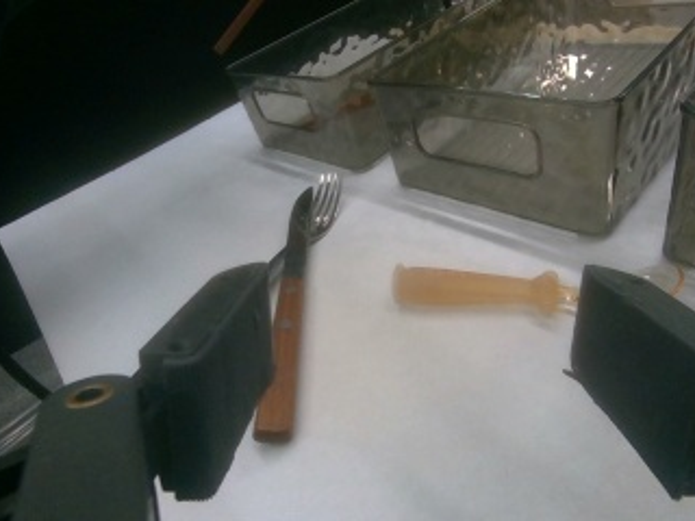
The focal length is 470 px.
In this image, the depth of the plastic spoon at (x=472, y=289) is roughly 225 mm.
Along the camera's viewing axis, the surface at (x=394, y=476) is 180 mm out.
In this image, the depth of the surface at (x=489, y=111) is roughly 234 mm.
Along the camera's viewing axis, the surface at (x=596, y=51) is 404 mm out.
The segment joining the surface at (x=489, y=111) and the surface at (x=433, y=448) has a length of 162 mm.
